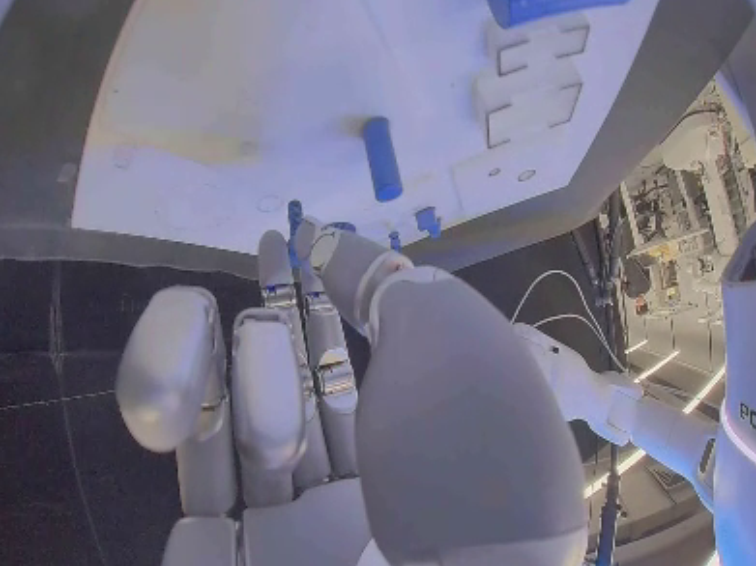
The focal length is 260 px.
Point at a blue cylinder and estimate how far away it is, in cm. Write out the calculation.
Location: (381, 159)
Edges: (372, 117), (391, 199)
Apparent span = √((391 - 372)² + (199 - 117)²) = 84 px
Physical span ≈ 4.3 cm
Depth = focal length × physical span / apparent span = 260 × 4.3 / 84 = 13.3 cm
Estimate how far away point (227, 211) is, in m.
0.19
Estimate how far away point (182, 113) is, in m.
0.09
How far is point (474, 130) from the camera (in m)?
0.17
